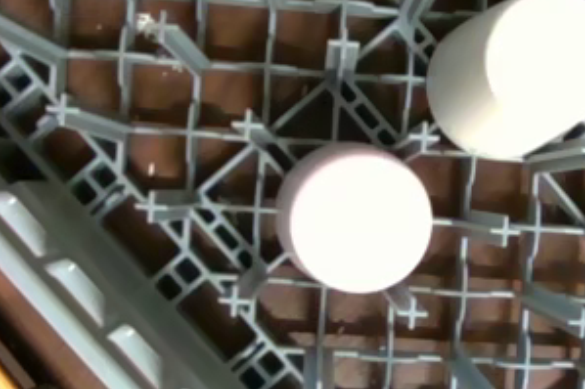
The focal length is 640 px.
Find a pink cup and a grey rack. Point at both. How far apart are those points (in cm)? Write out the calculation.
Pink cup: pixel (357, 217), depth: about 25.0 cm
Grey rack: pixel (45, 151), depth: about 33.8 cm
Gap in the image plane: about 17.2 cm
Depth gap = 33.8 - 25.0 = 8.8 cm
Straight-line distance = sqrt(gap in the image plane^2 + depth gap^2) = sqrt(17.2^2 + 8.8^2) = 19.3 cm
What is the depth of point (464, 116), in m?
0.291
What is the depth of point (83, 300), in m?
0.273
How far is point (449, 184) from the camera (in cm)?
35.4
